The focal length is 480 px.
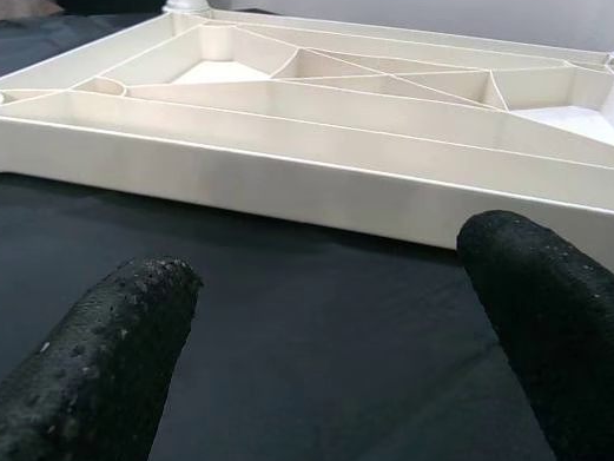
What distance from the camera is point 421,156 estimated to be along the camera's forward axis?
0.740ft

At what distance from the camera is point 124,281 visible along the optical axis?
0.260ft

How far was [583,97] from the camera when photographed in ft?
1.466

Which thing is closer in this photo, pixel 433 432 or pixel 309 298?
pixel 433 432

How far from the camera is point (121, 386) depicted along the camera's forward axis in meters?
0.067

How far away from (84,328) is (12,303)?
0.164 meters

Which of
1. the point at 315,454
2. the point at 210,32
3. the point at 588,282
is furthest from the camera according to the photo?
the point at 210,32

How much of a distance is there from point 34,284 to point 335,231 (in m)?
0.141

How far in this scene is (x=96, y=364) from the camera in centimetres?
6.2

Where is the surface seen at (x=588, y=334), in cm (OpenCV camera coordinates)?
(4.0, 1.5, 6.7)

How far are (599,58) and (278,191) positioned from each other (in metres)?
0.448

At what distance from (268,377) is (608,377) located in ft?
0.441

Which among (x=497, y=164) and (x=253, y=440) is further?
(x=497, y=164)

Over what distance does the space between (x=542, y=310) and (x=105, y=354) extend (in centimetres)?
6.6

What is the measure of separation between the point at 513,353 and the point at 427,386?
10.2 cm

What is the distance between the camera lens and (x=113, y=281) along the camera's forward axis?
3.13 inches

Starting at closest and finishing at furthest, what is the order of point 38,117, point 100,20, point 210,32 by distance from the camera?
point 38,117 → point 210,32 → point 100,20

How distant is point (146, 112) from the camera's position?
0.262 metres

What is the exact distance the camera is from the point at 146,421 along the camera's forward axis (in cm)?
7.5

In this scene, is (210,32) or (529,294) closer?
(529,294)

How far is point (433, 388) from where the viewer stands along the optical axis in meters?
0.182

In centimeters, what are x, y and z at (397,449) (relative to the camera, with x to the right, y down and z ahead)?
(3.0, 7.4, 16.0)

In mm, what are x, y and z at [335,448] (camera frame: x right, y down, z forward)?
(9, 72, 158)
